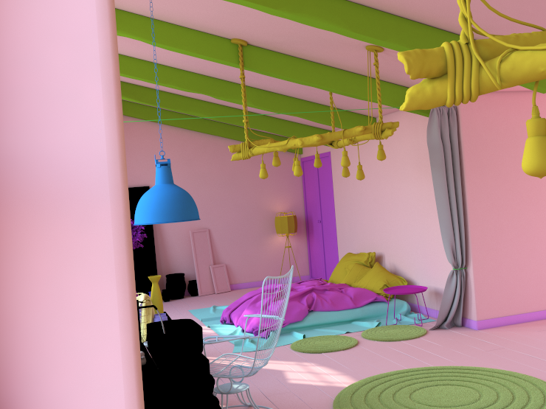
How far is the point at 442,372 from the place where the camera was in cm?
617

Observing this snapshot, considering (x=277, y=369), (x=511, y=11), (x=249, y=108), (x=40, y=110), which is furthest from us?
(x=249, y=108)

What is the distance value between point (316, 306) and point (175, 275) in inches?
169

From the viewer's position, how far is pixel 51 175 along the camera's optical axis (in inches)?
32.2

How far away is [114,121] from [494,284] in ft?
25.8

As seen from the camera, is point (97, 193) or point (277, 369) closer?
point (97, 193)

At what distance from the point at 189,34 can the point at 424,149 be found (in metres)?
3.55

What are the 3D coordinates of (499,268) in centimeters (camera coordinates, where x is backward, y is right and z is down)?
(-808, 282, 80)

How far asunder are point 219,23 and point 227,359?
3.77m

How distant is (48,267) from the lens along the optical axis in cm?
82

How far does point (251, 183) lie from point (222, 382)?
708 centimetres

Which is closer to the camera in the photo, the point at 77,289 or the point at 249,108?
the point at 77,289

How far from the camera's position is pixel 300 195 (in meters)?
13.7

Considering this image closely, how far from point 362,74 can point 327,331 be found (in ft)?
11.0

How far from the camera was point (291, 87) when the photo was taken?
9184mm

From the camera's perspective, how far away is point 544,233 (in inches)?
326

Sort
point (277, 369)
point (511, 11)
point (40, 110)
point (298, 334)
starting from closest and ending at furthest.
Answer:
point (40, 110), point (511, 11), point (277, 369), point (298, 334)

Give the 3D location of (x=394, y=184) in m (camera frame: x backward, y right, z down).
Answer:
(-9.76, 1.83, -0.30)

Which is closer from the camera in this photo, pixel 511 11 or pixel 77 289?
pixel 77 289

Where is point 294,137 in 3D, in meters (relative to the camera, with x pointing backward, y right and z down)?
(-7.06, 0.23, -0.73)

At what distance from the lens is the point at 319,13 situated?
561 centimetres

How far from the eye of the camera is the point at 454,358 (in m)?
6.79

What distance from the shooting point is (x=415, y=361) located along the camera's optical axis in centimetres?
682
